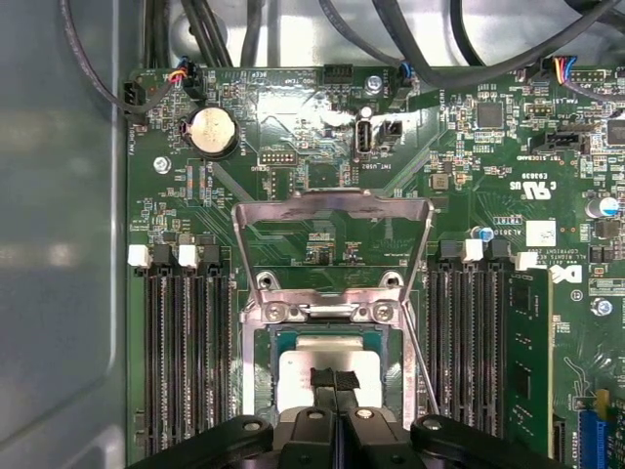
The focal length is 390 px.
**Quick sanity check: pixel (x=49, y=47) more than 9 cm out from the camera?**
yes

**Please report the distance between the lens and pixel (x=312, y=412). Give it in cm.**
Around 11.7 cm.

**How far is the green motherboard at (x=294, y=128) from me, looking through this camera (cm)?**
Looks like 17.3 cm.

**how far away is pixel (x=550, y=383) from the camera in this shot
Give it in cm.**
That's 13.8 cm.

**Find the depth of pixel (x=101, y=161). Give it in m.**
I'd say 0.159 m.

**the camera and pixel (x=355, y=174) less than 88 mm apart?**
no

